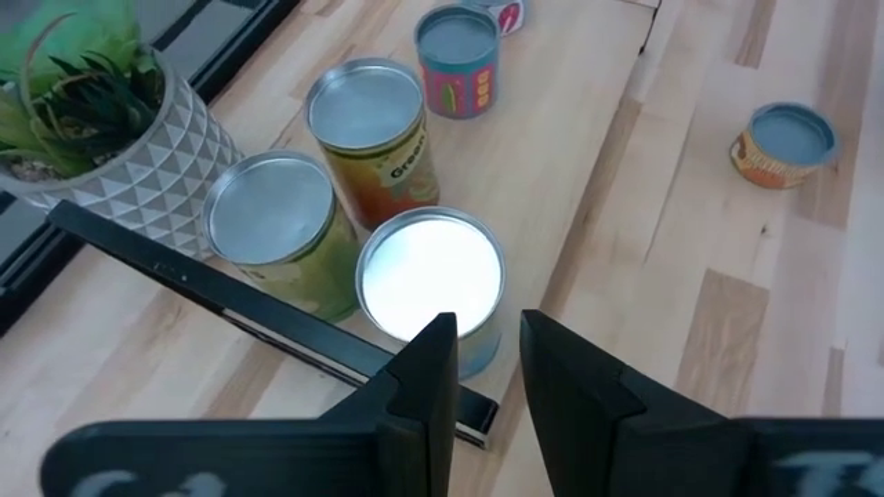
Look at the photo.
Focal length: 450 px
Compared with the jaws, the white-topped can near (431, 269) is off to the left.
Measured along the approach axis, the fingertips are short of the white-topped can near (431, 269) by 3.9 inches.
